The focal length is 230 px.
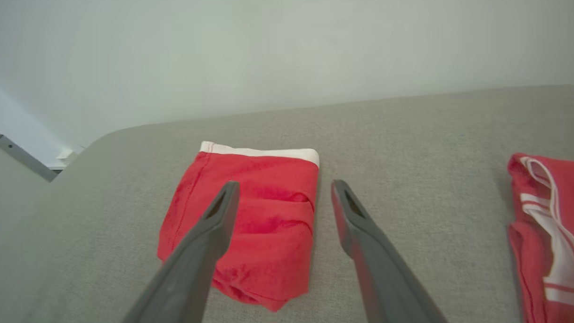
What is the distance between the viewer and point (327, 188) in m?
0.274

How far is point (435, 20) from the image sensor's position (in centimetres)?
42.8

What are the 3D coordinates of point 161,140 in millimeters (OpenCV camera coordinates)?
(-255, -43, 474)

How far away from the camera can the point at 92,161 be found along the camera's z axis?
0.500 meters

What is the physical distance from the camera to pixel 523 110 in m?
0.305

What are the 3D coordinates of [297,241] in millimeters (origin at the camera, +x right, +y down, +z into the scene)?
(9, 69, 194)

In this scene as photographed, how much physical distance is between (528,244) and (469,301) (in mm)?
68

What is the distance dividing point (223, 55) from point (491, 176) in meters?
0.568

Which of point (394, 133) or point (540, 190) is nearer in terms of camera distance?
point (540, 190)

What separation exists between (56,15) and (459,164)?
925mm

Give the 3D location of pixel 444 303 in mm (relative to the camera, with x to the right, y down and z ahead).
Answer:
(128, 115, 170)

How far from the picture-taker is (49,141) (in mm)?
1008

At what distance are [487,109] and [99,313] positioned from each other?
0.568 meters

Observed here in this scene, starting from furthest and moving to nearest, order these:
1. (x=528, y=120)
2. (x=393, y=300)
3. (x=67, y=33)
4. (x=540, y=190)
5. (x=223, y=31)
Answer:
(x=67, y=33) > (x=223, y=31) > (x=528, y=120) > (x=540, y=190) > (x=393, y=300)

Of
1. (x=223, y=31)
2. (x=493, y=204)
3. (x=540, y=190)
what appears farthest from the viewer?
(x=223, y=31)

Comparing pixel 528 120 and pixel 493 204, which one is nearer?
pixel 493 204

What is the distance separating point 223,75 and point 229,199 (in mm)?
578

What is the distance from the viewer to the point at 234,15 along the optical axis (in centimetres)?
50.1

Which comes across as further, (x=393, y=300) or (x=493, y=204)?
(x=493, y=204)

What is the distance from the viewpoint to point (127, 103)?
0.746 metres

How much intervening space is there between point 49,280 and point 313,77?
1.960 feet

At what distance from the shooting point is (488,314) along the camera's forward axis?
158 mm

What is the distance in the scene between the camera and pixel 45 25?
608 mm
